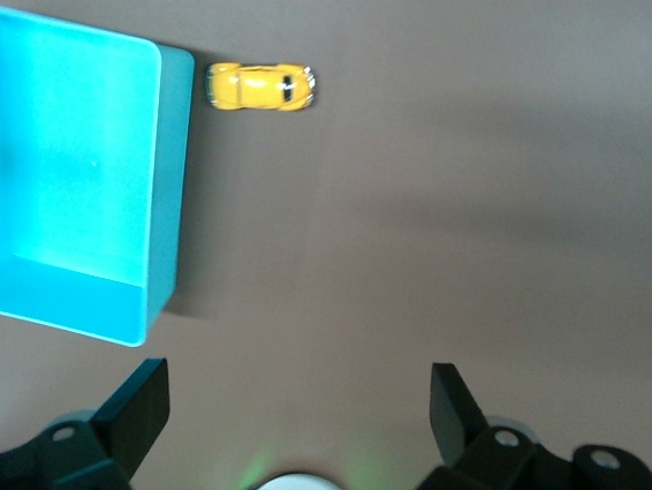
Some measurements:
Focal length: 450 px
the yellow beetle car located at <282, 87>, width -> Roughly 4.3 centimeters.
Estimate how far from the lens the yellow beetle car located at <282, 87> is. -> That's 47.0 centimeters.
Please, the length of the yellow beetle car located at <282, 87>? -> It measures roughly 11.6 centimeters.
